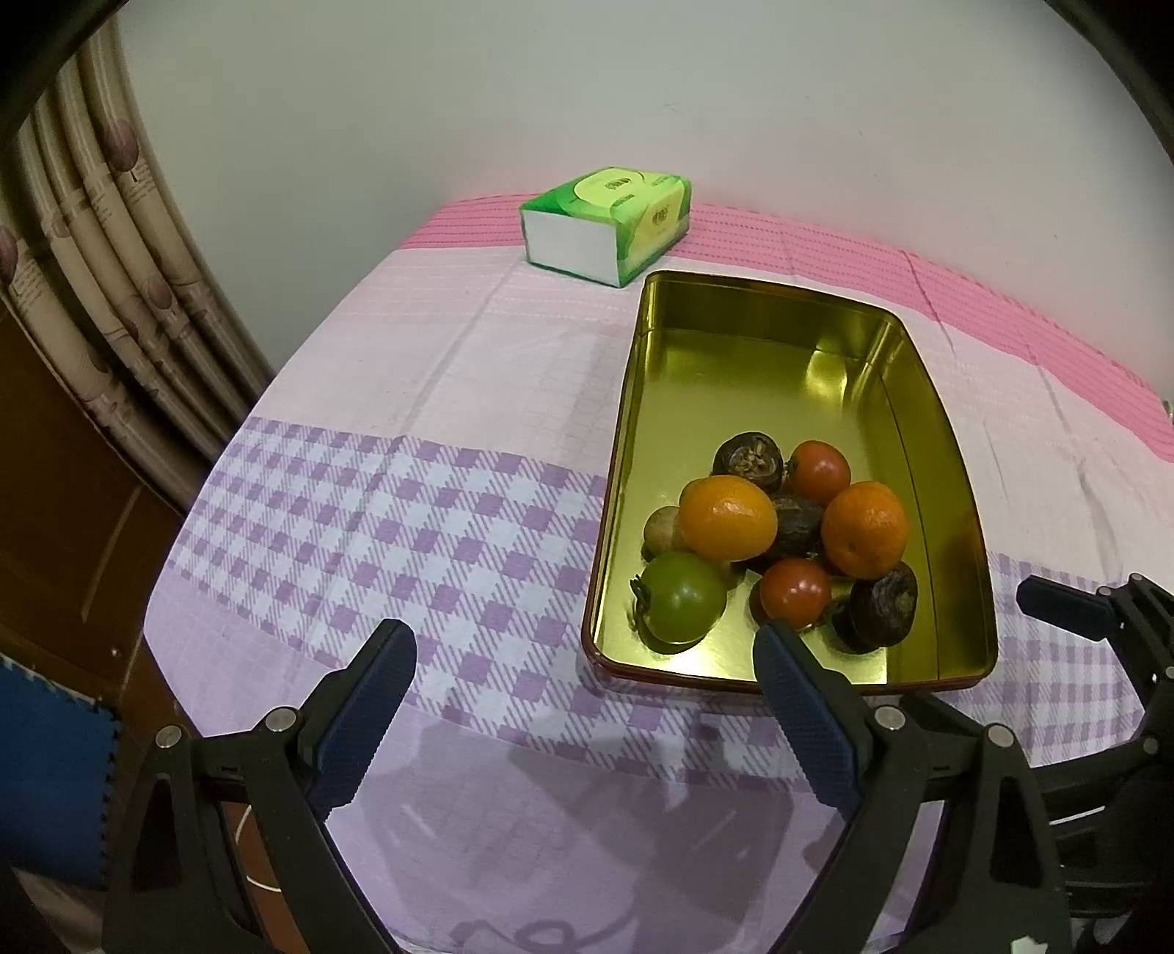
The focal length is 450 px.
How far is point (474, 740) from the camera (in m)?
0.170
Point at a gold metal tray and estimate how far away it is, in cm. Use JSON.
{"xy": [947, 470], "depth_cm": 17.8}
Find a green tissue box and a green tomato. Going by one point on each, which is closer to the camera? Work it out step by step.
Green tissue box: at (606, 221), depth ≈ 28.4 cm
Green tomato: at (684, 596), depth ≈ 16.5 cm
Compare the depths: 16.5 < 28.4
Closer: green tomato
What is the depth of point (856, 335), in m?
0.253
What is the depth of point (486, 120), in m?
0.383
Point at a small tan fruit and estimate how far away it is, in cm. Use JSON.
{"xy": [661, 529], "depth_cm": 19.1}
